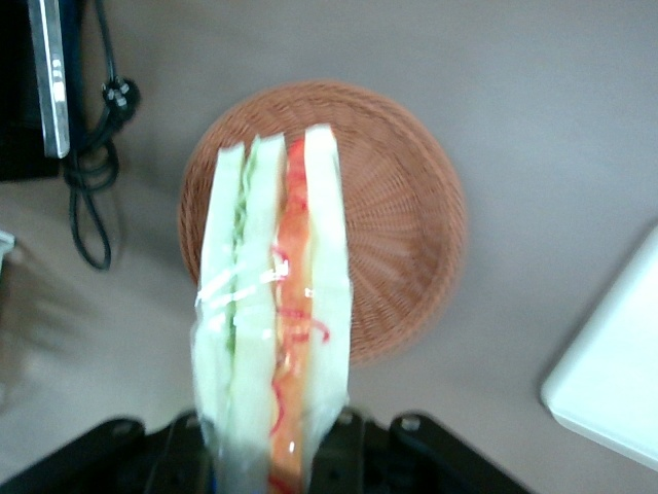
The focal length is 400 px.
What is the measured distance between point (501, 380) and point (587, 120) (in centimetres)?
30.4

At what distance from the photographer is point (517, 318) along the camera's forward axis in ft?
1.508

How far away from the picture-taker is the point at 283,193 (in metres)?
0.125

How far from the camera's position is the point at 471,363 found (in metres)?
0.481

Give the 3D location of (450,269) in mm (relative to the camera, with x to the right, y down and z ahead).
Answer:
(118, 17, 396)

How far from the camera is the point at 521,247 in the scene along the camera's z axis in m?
0.438

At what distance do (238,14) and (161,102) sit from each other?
0.415ft

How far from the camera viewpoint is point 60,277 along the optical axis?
52.1cm

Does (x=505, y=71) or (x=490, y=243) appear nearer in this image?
(x=505, y=71)

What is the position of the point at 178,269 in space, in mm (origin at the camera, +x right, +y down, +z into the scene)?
(-192, 21, 497)

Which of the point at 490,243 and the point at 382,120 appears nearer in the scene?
the point at 382,120

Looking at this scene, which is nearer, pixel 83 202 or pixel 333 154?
pixel 333 154

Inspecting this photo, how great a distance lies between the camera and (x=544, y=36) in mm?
383

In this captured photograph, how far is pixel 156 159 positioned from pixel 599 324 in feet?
1.779

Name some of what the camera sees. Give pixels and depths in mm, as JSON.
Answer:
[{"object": "basket", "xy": [401, 216], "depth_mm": 434}, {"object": "sandwich", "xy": [273, 309], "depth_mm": 108}]

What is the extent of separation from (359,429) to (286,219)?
0.063 meters

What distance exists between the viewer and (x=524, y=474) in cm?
51.2

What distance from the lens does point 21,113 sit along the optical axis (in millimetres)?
402
